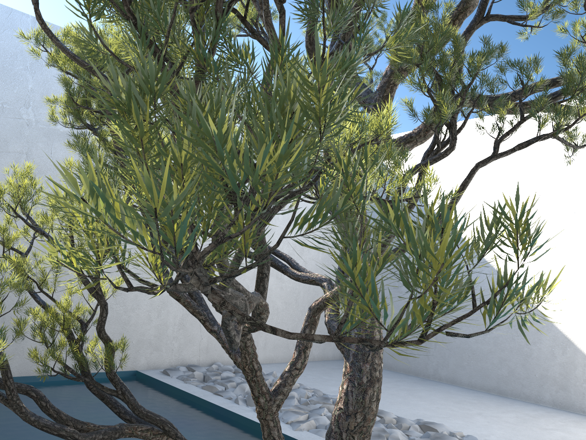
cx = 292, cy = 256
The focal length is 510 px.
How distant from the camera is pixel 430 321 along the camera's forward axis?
1.00ft

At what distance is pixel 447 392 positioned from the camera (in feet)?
15.4

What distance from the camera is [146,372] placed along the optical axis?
4.43m

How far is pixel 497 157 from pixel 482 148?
4010 millimetres

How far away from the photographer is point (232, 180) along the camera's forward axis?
22cm

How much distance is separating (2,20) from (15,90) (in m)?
0.51

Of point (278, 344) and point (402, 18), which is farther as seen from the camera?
point (278, 344)

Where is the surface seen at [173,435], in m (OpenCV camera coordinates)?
(-0.38, 0.57, 1.61)

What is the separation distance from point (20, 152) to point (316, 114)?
13.7 ft

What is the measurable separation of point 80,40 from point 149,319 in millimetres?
4302

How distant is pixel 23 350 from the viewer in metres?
3.88

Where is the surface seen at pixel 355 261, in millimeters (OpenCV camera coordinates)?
(33, 3, 267)

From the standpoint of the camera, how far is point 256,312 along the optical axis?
131cm

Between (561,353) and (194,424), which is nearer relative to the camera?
(194,424)

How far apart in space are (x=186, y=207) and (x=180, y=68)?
1.16 feet

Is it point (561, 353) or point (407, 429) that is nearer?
point (407, 429)

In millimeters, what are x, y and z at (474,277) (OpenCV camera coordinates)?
(1823, 203, 5094)

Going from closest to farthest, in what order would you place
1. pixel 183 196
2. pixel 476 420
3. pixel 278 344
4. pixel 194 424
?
pixel 183 196 < pixel 194 424 < pixel 476 420 < pixel 278 344

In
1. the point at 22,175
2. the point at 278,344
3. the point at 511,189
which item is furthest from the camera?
the point at 278,344

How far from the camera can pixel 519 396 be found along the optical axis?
465cm

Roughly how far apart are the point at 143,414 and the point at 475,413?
3.11m

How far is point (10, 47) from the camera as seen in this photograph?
12.4ft

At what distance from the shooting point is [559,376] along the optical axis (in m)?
4.41
